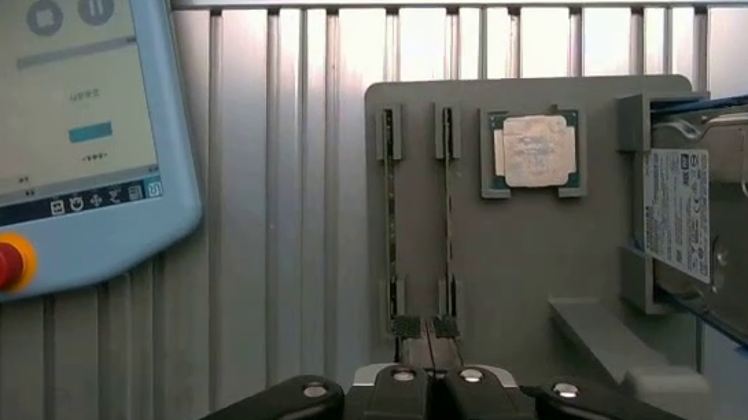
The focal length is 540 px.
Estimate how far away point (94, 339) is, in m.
0.373
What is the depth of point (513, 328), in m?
0.347
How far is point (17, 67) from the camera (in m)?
0.344
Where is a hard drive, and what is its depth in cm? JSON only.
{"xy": [734, 168], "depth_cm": 22.5}
